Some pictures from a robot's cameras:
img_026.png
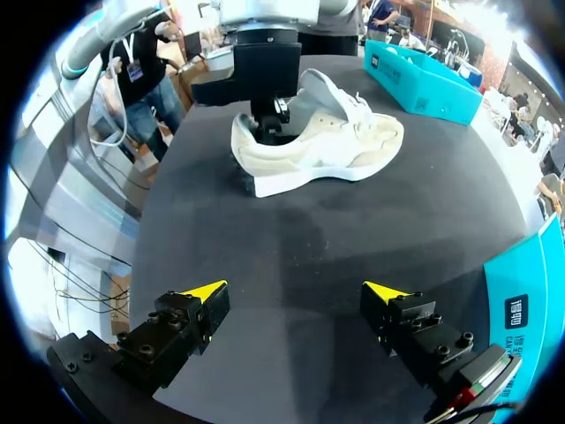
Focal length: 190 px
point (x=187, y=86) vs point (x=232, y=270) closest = Point (x=232, y=270).
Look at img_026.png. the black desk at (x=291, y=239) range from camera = 250 millimeters.
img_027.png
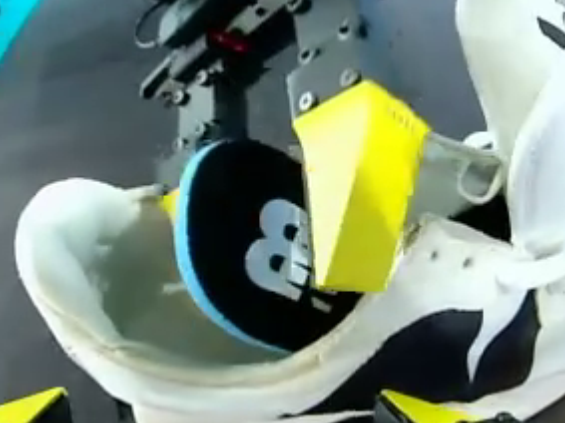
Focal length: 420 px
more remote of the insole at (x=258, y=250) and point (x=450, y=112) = Point (x=450, y=112).
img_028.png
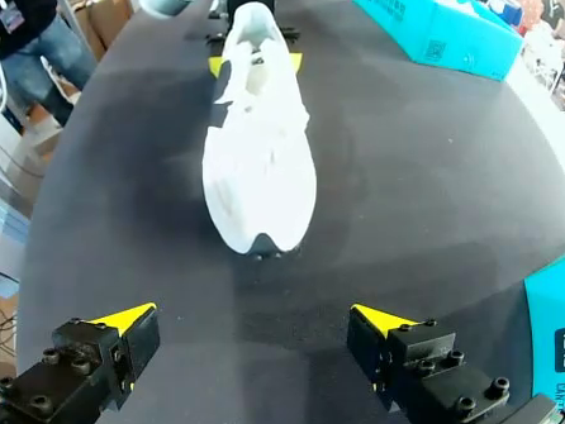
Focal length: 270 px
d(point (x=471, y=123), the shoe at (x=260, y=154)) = 373 millimeters.
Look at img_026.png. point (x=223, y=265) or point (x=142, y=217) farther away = Point (x=142, y=217).
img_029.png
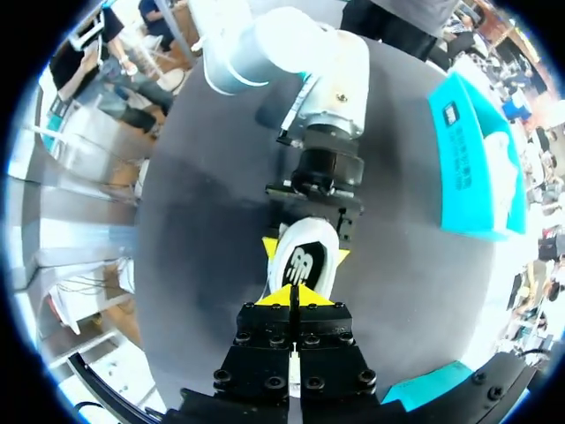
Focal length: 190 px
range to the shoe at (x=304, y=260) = 250 millimeters.
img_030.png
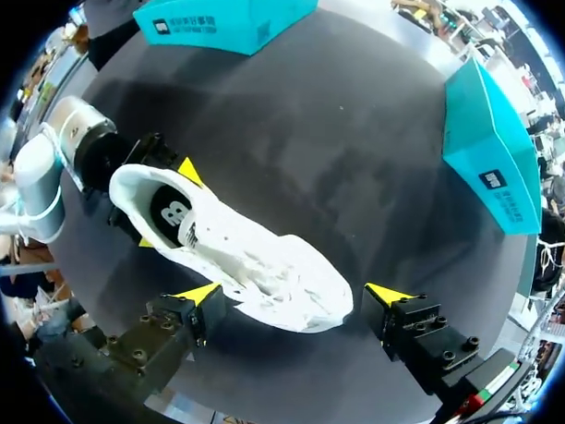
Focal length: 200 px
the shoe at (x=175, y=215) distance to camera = 201 millimeters.
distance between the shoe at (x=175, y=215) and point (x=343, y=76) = 352 millimeters.
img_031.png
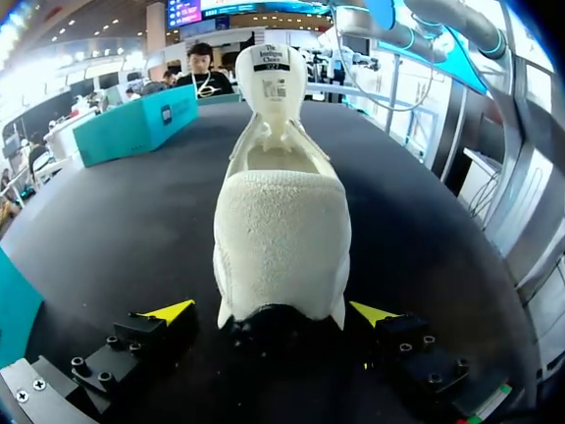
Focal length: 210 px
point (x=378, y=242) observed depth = 208 millimeters.
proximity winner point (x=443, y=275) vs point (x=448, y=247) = Point (x=443, y=275).
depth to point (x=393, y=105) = 1299 millimeters.
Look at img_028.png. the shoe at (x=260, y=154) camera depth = 210 millimeters.
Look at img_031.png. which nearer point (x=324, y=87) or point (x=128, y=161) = Point (x=128, y=161).
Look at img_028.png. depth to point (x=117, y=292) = 220 millimeters.
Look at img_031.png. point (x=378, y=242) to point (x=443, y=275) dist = 89 millimeters.
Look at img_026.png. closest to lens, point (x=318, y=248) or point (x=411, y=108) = Point (x=318, y=248).
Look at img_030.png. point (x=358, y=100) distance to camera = 273 millimeters.
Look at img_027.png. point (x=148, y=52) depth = 352 millimeters.
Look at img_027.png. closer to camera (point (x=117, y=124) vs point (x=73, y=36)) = Point (x=117, y=124).
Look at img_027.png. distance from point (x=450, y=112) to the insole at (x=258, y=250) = 230 millimeters.
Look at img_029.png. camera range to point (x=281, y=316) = 82 millimeters.
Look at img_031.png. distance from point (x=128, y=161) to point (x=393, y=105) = 1684 millimeters.
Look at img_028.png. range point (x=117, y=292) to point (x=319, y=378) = 209 millimeters.
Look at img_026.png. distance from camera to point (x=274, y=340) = 192 millimeters.
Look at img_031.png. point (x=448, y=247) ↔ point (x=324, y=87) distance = 2137 millimeters.
